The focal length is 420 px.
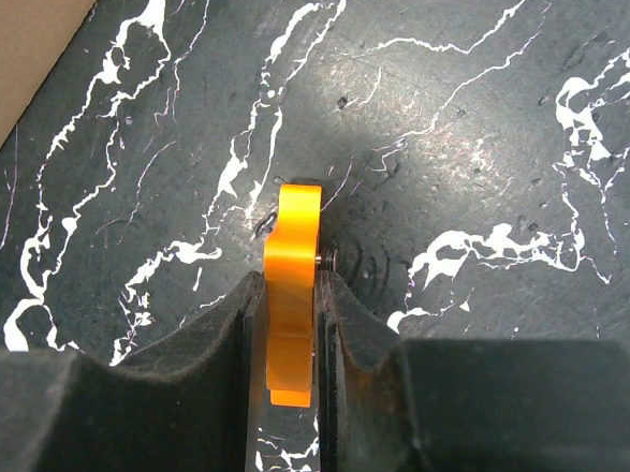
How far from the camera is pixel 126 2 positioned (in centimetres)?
16.4

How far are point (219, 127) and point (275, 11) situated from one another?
49 millimetres

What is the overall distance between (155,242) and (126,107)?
0.189ft

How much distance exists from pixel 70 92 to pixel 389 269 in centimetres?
15.2

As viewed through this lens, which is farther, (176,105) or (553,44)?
(176,105)

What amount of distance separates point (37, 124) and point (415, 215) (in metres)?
0.17

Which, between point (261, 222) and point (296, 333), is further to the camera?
point (261, 222)

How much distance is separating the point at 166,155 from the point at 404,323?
121 millimetres

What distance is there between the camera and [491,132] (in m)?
0.15

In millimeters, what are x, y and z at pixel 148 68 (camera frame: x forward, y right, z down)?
(168, -67, -68)

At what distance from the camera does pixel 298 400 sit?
0.17 m

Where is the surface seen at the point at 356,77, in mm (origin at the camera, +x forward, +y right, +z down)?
(158, 16, -60)

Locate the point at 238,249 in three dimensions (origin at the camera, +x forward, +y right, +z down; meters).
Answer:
(0.179, -0.032, 0.006)

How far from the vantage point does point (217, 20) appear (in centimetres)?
16.1

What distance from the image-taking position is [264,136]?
16.7cm

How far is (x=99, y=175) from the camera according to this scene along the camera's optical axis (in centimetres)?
18.1

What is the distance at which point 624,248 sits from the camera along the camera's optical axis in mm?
157

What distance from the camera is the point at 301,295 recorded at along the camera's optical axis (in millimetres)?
141

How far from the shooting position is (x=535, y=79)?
15.0 cm
